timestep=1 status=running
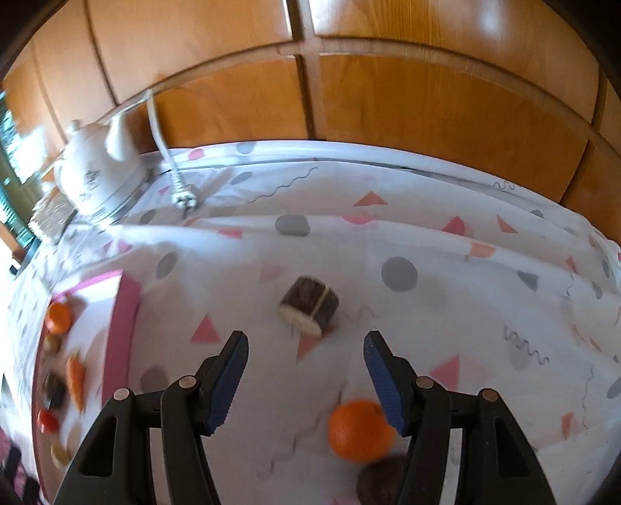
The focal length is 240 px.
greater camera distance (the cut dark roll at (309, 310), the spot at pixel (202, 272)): spot at pixel (202, 272)
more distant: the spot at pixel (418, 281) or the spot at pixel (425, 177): spot at pixel (425, 177)
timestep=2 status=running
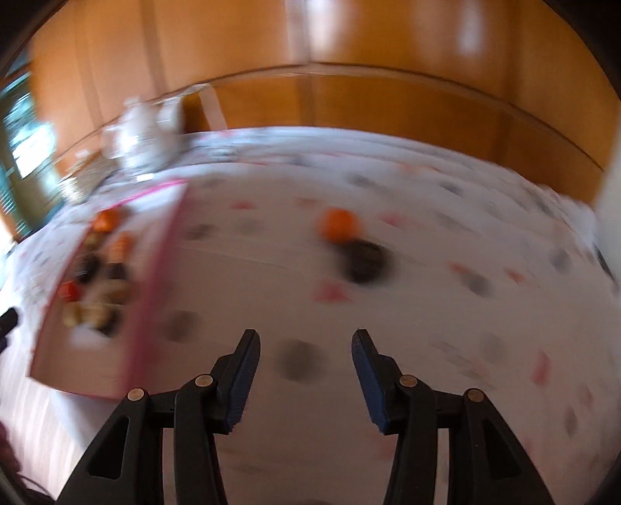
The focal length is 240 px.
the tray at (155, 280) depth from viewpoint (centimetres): 18.9
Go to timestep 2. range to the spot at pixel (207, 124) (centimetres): 45.2
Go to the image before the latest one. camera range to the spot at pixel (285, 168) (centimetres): 26.7
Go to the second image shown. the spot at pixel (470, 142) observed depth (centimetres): 32.5
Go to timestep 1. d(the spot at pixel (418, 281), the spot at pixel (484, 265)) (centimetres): 6.6
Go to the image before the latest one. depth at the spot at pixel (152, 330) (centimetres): 17.1
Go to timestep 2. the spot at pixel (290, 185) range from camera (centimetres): 30.8
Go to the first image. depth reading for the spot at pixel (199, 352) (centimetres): 15.9
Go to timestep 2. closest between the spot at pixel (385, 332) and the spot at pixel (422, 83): spot at pixel (385, 332)
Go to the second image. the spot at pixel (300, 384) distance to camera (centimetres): 14.9
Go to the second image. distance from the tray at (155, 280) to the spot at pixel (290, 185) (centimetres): 20.9
